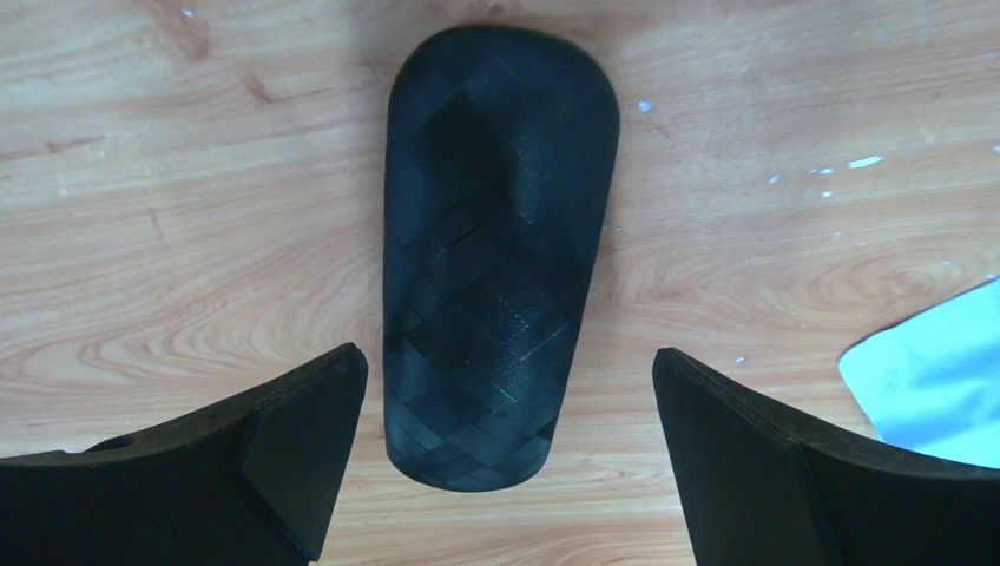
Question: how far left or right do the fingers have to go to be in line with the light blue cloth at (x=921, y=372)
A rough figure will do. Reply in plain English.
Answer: The left-right offset of the light blue cloth with respect to the end effector is 16 centimetres to the right.

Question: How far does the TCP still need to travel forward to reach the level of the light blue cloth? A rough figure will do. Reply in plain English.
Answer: Along where the gripper points, the separation between its tips and the light blue cloth is 2 centimetres.

